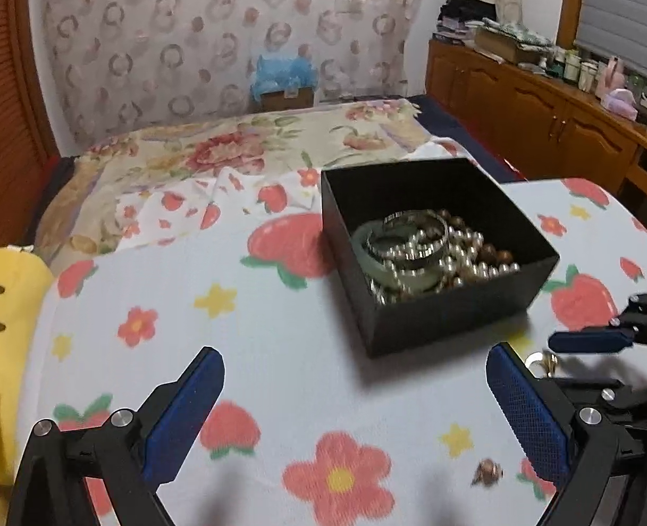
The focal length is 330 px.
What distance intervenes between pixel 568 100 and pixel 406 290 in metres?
1.425

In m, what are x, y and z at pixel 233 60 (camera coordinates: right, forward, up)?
(-0.557, 1.595, 1.168)

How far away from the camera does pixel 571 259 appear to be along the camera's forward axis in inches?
9.51

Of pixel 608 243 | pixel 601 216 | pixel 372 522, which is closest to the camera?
pixel 372 522

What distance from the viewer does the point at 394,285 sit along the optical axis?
206 millimetres

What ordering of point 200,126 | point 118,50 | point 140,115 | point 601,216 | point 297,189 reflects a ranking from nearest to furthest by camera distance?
point 601,216, point 297,189, point 200,126, point 118,50, point 140,115

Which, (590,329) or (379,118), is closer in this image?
(590,329)

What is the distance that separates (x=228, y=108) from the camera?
1.792 m

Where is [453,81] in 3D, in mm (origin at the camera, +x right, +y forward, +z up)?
(789, 1697, 1141)

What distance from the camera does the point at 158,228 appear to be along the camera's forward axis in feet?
2.228

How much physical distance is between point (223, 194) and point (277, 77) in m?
1.362

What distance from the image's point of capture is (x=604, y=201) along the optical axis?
30.9 cm

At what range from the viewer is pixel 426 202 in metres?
0.267

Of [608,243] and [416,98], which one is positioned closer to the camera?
[608,243]

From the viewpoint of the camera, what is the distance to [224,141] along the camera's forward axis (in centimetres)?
105.1

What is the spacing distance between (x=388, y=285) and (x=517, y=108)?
1601 millimetres

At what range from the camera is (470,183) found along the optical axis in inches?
9.82

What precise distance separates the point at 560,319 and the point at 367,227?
0.169 meters

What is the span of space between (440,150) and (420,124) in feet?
1.086

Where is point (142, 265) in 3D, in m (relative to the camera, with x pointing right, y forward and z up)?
(-0.159, 0.255, -0.003)

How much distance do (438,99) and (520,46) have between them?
84.4cm

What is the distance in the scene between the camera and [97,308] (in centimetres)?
22.3

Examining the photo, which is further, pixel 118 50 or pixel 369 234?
pixel 118 50
